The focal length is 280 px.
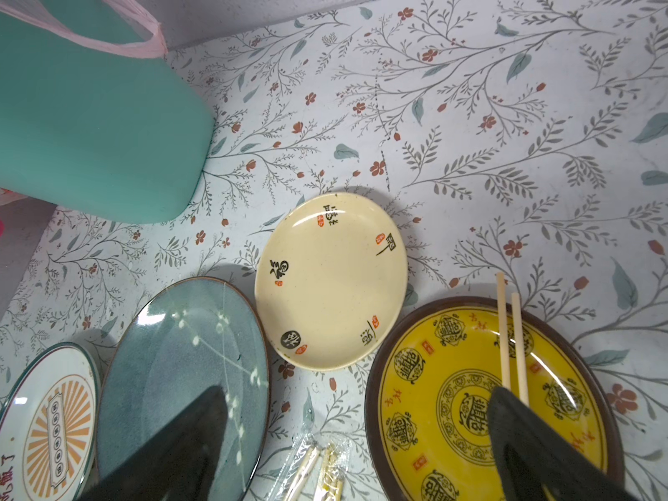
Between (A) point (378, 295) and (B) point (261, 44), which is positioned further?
(B) point (261, 44)

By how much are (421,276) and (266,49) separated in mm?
398

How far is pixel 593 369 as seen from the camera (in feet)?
0.56

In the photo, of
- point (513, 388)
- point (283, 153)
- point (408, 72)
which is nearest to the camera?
point (513, 388)

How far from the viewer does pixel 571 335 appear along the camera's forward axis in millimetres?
180

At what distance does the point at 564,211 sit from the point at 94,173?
0.44 metres

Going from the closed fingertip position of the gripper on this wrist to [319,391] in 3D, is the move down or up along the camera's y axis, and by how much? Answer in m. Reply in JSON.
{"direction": "down", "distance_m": 0.065}

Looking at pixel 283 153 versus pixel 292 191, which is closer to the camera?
pixel 292 191

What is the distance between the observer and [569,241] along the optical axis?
0.639 ft

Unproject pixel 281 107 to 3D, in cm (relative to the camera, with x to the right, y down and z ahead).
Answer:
(-6.8, -17.6, 37.4)

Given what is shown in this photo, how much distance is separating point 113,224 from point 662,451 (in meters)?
0.63

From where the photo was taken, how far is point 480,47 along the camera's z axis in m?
0.27

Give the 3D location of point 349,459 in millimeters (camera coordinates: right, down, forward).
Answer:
(13, 153, 222)

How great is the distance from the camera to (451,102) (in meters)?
0.27

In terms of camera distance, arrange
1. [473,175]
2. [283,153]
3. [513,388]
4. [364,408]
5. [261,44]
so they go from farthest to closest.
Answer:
1. [261,44]
2. [283,153]
3. [473,175]
4. [364,408]
5. [513,388]

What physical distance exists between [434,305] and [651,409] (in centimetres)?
13.7

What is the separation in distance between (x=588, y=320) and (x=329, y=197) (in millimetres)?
226

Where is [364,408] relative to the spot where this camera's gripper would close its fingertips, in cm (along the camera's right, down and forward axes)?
(1.5, 6.1, 11.4)

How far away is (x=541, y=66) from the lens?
239mm

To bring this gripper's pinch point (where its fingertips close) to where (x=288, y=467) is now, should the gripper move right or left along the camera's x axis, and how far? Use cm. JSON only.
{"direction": "left", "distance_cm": 4.6}

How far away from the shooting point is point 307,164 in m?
0.33

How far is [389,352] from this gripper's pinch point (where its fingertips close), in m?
0.13

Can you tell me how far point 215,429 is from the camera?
94mm

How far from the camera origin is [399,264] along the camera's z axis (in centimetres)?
23.3

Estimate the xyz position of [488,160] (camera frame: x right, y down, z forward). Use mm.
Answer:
(138, -75, 237)

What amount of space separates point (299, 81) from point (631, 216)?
14.63 inches

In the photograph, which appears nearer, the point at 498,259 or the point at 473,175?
the point at 498,259
